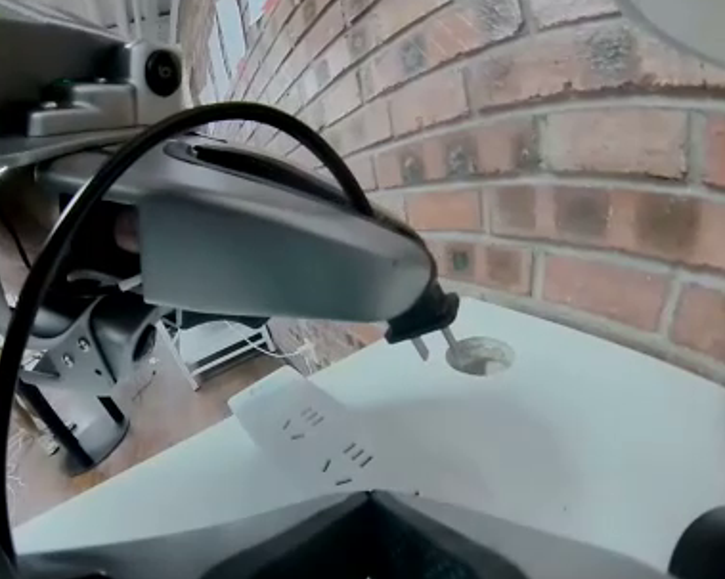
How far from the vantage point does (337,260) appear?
6.5 cm

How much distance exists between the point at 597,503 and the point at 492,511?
54 millimetres

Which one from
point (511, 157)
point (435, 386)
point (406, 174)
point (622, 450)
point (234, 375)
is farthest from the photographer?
point (234, 375)

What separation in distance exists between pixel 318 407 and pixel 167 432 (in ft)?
5.445

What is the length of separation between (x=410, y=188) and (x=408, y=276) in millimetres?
326

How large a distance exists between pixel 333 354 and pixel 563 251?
732 mm

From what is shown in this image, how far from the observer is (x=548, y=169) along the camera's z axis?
0.218m

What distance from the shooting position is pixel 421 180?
348mm

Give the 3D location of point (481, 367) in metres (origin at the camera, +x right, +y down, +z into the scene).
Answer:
(0.099, 0.063, 0.222)

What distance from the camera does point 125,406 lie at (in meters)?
1.568

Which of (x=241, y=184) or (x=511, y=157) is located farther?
(x=511, y=157)

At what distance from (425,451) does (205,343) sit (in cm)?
200.9

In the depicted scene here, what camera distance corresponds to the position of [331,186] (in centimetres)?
11.5

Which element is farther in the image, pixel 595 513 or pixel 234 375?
pixel 234 375

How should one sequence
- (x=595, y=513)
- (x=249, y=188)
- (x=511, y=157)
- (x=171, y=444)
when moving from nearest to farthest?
(x=249, y=188), (x=595, y=513), (x=511, y=157), (x=171, y=444)

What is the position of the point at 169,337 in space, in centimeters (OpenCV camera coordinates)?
(-112.0, 23.9, 149.5)

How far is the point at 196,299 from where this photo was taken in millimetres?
64

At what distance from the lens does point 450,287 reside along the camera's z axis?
36.4 cm

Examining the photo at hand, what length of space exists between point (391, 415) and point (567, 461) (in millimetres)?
114

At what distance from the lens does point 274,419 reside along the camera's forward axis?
0.527 ft

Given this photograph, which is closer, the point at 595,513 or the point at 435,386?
the point at 595,513

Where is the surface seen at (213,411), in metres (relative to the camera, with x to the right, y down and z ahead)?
(-0.827, 0.640, 1.390)

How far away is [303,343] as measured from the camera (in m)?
1.163
